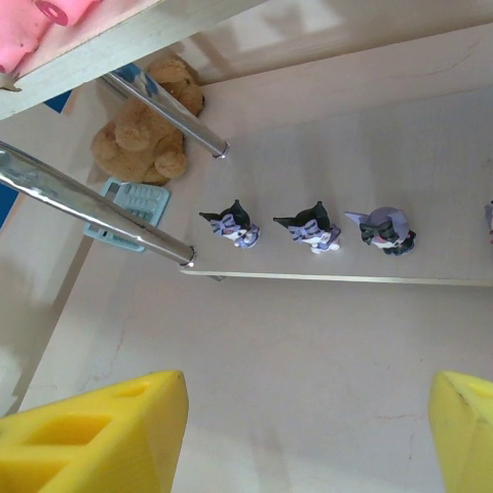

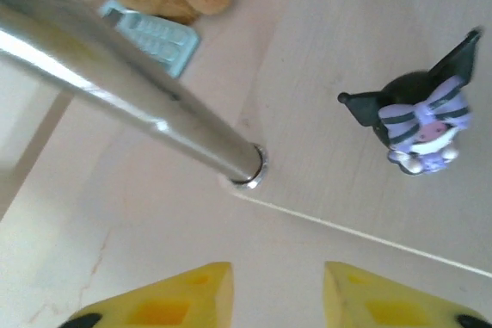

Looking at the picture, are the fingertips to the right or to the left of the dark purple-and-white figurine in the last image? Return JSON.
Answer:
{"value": "left"}
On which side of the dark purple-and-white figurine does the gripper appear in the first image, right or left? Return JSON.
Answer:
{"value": "left"}
